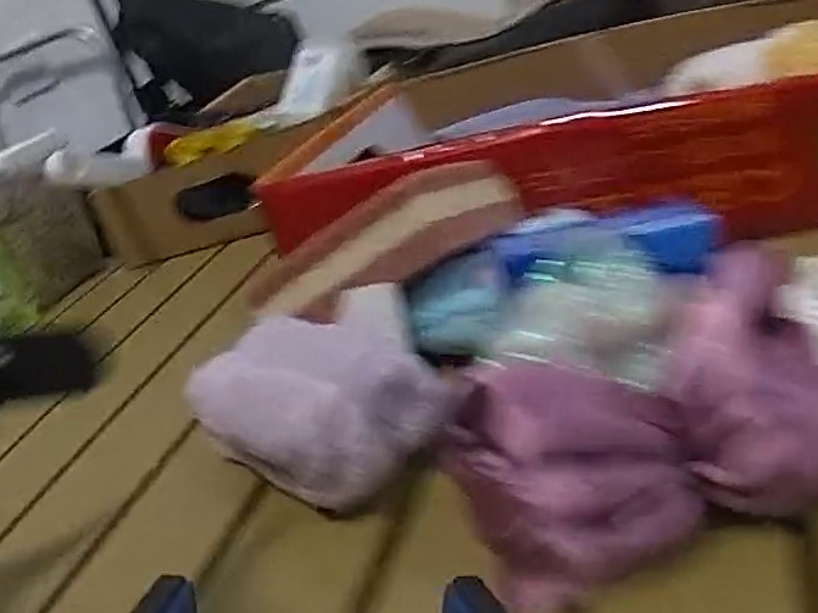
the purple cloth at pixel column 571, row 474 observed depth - 19 cm
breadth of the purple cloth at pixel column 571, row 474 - 5 cm
